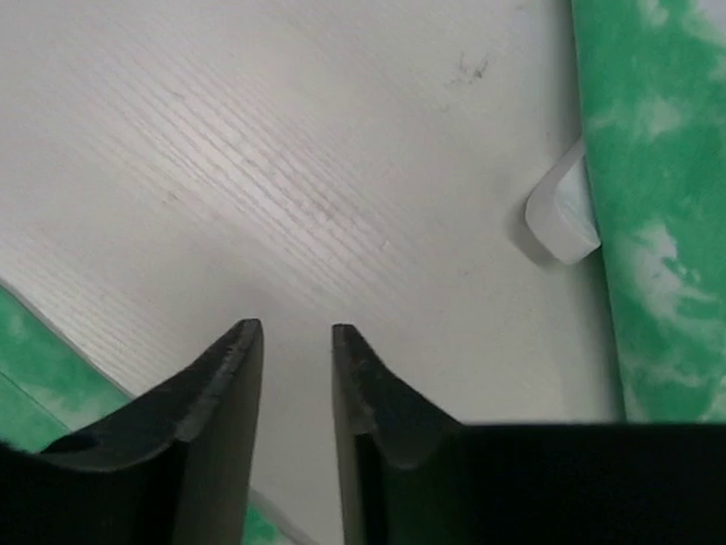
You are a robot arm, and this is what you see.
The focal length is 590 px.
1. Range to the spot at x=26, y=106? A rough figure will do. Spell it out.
twenty-two centimetres
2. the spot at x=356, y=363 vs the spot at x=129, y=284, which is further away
the spot at x=129, y=284
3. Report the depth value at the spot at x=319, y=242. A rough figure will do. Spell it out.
twenty-five centimetres
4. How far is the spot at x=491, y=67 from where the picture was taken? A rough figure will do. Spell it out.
twenty-six centimetres
